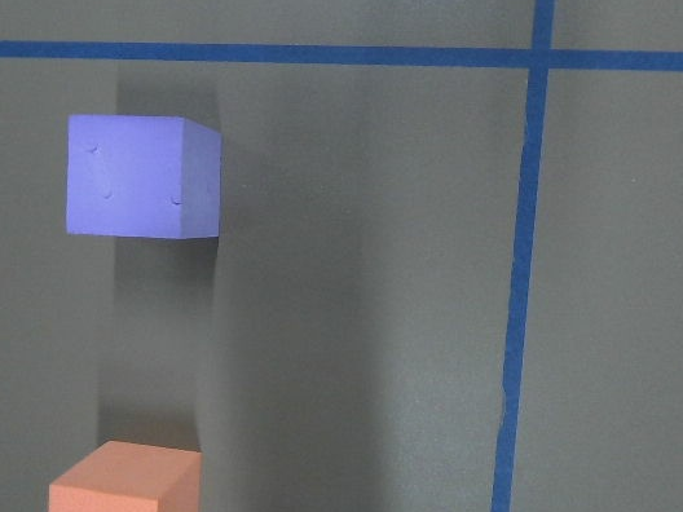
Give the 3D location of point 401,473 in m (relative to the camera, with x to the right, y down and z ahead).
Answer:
(0.035, 0.127, 0.349)

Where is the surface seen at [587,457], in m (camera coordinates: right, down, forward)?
(0.137, 0.112, 0.336)

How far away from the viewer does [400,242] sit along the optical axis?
0.34 m

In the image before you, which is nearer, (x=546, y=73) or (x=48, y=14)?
(x=546, y=73)

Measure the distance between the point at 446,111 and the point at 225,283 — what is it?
0.529 feet

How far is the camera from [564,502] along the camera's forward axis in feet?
1.11

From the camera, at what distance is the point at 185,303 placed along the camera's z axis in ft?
1.17

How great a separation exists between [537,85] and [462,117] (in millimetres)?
42

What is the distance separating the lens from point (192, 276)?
0.36 m

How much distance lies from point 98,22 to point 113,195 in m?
0.13

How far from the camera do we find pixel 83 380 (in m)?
0.37

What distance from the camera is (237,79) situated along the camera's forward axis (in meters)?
0.34

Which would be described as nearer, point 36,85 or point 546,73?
point 546,73

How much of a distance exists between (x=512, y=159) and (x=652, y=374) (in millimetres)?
139

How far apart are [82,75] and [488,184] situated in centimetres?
25.0

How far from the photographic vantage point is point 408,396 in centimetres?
34.6

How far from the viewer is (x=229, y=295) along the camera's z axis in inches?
13.94

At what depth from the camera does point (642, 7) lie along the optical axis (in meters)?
0.32

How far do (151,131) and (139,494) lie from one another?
18.7 cm

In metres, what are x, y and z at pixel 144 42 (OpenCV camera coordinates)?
(-0.117, -0.127, 0.351)

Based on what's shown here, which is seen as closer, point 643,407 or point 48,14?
point 643,407
